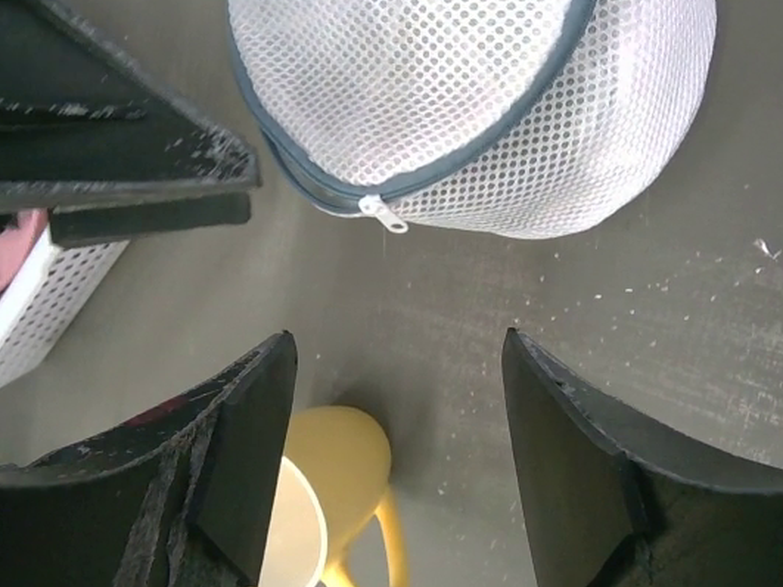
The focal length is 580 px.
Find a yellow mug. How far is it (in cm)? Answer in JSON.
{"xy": [332, 488], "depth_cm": 27.2}
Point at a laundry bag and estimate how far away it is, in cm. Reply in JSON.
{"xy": [460, 68], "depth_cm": 19.0}
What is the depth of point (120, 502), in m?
0.058
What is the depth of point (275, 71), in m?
0.218
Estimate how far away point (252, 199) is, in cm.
38.3
